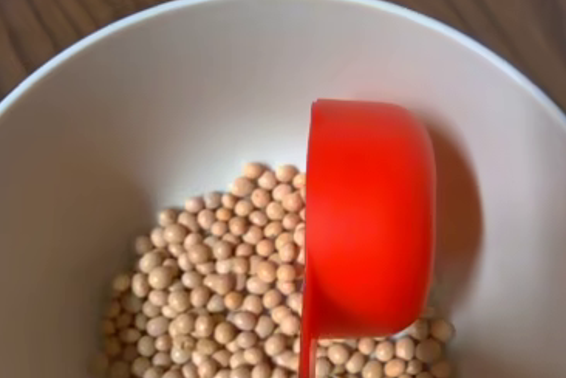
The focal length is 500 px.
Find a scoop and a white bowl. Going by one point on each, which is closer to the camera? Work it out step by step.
Scoop: pixel (370, 154), depth ≈ 11.5 cm
White bowl: pixel (173, 99), depth ≈ 14.4 cm
Depths: 11.5 < 14.4
Closer: scoop
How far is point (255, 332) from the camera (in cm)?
16.3
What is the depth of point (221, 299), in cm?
16.5
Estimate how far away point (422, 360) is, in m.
0.163
